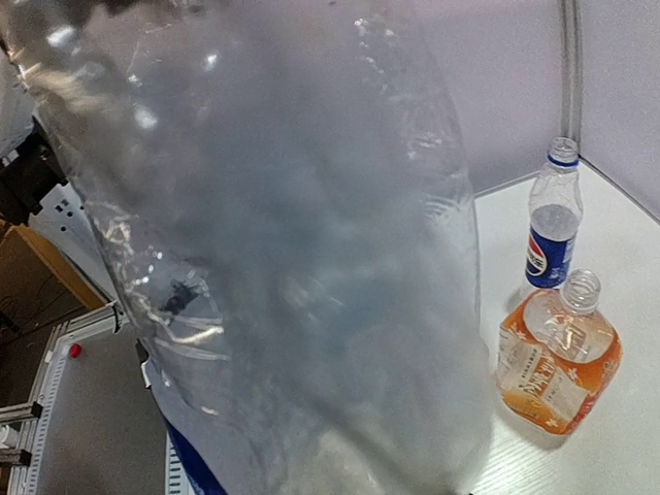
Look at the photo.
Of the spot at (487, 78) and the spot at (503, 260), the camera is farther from the spot at (487, 78).
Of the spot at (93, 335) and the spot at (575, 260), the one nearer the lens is the spot at (575, 260).
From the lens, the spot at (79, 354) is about 0.631 meters away.
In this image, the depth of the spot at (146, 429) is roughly 0.448 meters.
